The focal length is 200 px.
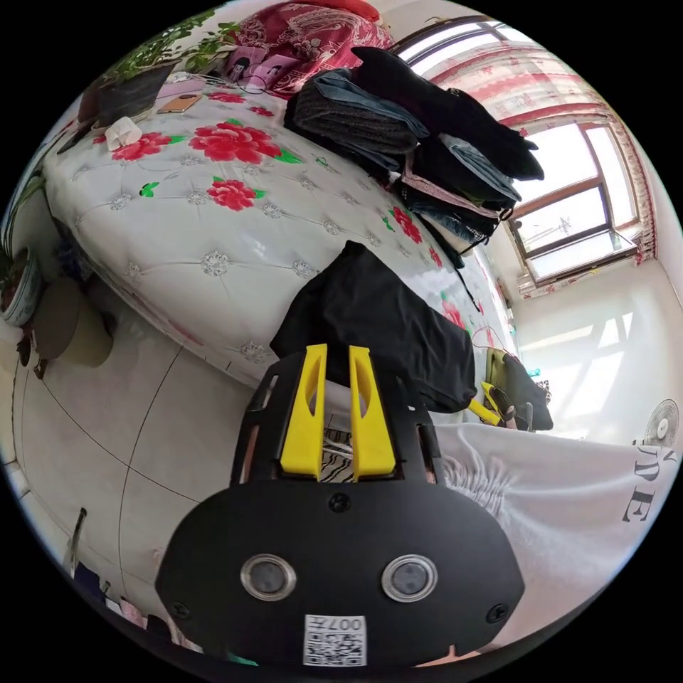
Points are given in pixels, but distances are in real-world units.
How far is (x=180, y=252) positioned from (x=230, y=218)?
0.106 meters

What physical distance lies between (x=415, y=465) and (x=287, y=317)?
25.3 centimetres

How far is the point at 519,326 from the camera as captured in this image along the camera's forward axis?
7.268ft

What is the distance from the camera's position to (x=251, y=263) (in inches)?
10.65

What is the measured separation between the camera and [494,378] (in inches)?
31.90

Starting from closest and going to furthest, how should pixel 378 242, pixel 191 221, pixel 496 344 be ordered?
1. pixel 191 221
2. pixel 378 242
3. pixel 496 344

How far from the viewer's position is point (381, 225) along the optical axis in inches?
21.85

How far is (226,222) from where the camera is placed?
256mm

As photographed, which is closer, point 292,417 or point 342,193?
point 292,417

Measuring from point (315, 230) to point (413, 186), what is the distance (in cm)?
55.2

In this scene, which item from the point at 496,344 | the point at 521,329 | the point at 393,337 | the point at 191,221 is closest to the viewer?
the point at 191,221

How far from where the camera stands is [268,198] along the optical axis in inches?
12.62

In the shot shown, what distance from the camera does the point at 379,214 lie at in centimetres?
56.8

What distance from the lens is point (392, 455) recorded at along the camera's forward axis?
0.212 ft

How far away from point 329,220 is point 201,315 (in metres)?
0.348

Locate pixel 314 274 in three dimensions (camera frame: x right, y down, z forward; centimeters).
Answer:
(-5.2, -13.0, 34.2)

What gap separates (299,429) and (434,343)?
0.530 m

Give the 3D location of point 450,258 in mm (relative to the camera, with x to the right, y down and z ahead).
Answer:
(555, -461, 894)

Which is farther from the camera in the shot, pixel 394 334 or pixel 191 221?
pixel 394 334

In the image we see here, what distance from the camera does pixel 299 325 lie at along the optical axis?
0.915 ft

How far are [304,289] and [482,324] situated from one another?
1.142 m

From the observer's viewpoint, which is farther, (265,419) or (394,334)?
(394,334)

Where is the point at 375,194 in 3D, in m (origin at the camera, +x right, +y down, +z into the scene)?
(0.114, -0.554, 0.597)
